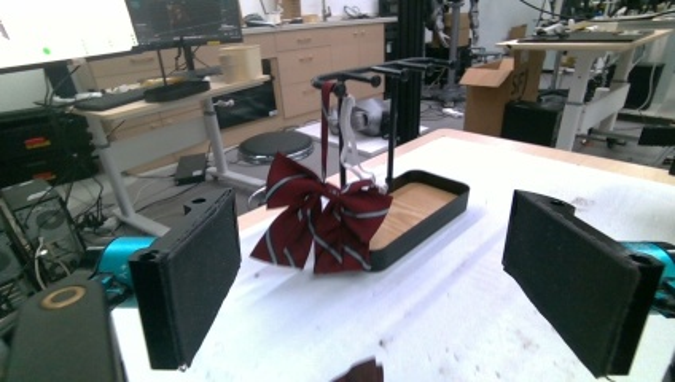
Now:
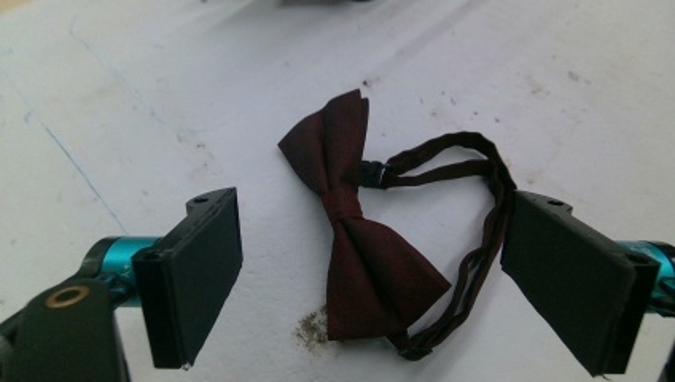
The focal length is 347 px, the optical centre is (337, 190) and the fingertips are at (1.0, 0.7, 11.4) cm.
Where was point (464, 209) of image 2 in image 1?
out of view
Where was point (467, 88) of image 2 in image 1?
[466, 344]
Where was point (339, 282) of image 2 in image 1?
out of view
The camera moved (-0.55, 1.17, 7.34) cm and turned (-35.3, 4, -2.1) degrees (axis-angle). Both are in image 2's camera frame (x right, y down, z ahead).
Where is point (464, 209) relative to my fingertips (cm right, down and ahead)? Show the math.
Match in image 1: out of view, so can't triangulate
Depth ≈ 19.3 cm
Right of the camera = (x - centre x) × depth / focal length = (464 - 337) × 19.3 / 347 = 7.1 cm
Down from the camera = (y - centre y) × depth / focal length = (209 - 190) × 19.3 / 347 = 1.1 cm
Offset = (right, down, depth) - fingertips = (7.1, 1.1, 19.3) - (1.0, 0.7, 11.4) = (6.1, 0.4, 7.9) cm
Would closing now pinch that exact spot? no
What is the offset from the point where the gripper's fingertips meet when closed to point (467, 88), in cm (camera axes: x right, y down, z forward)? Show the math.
Match in image 1: (466, 344)
Lens distortion: small
Without the rotation = (466, 344) rotated by (35.3, -4, 2.1) degrees = (429, 123)
Disparity in x = 429 - 467 = -38 px
Pixels from centre = 429 - 337 = 92 px
Depth = (focal length × move right - pixels from centre × move ahead) / disparity = (347 × (-0.55) - 92 × 7.34) / (-38) = (-190.85 - 675.28) / (-38) = -866.13 / (-38) = 22.8 cm
Right of the camera = (x - centre x) × depth / focal length = (467 - 337) × 22.8 / 347 = 8.5 cm
Down from the camera = (y - centre y) × depth / focal length = (88 - 190) × 22.8 / 347 = -6.7 cm
Offset = (right, down, depth) - fingertips = (8.5, -6.7, 22.8) - (1.0, 0.7, 11.4) = (7.5, -7.4, 11.4) cm
Would closing now pinch that exact spot? no
